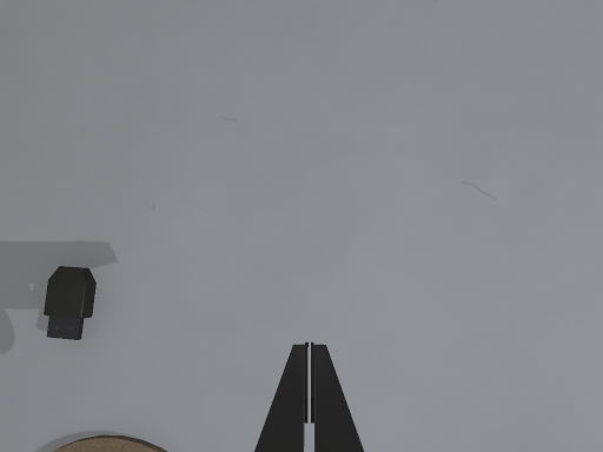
Measured from the camera, the plug at (68,301) is 19.5 centimeters away.
From the lens, point (396,352) is about 18.4 centimeters away.
Point (140,161) appears at a camera distance of 20.8 centimeters.
In this image, the depth of point (569,24) is roughly 19.1 centimeters.
From the viewpoint of this photo, point (19,383) is 20.3 centimeters away.
The camera is separated from point (157,53) by 21.4 centimeters.
Point (303,178) sits 19.8 centimeters from the camera.
The camera sees point (523,143) at a depth of 18.8 centimeters.
